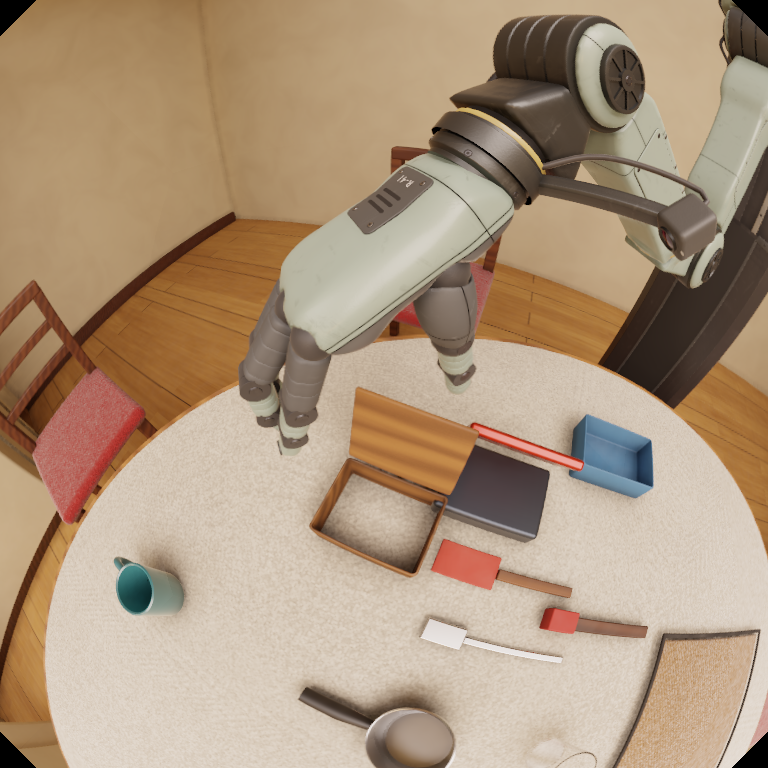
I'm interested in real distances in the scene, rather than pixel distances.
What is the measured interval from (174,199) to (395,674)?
130.54 inches

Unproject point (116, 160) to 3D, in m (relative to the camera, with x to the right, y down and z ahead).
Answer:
(-2.089, -1.745, 1.329)

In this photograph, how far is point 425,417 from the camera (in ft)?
0.97

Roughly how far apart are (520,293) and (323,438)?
1920 mm

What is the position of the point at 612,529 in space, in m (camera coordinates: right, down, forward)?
(0.330, 0.210, 0.331)

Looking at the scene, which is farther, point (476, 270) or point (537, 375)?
point (476, 270)

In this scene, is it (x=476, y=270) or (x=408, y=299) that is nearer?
(x=408, y=299)

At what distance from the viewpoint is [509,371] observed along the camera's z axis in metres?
0.51

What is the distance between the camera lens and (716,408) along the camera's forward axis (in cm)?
130.6

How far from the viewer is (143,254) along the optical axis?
6.590 ft

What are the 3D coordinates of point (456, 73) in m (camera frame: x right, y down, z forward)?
(0.447, -1.916, 1.205)

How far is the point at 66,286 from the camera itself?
1.41 metres

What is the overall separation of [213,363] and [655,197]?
5.855 feet

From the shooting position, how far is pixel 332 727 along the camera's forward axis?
7.59 inches

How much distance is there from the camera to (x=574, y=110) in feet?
0.28

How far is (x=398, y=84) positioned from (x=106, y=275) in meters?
2.64

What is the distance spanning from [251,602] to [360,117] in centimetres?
257.6

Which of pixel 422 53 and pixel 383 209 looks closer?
pixel 383 209

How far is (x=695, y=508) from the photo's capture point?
323 millimetres

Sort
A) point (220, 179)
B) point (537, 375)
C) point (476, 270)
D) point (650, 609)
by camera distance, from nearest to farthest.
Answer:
point (650, 609) < point (537, 375) < point (476, 270) < point (220, 179)

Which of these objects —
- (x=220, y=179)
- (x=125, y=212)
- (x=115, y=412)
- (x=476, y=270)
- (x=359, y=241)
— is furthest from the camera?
(x=220, y=179)

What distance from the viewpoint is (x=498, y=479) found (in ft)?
1.19

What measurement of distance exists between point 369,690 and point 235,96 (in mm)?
3494
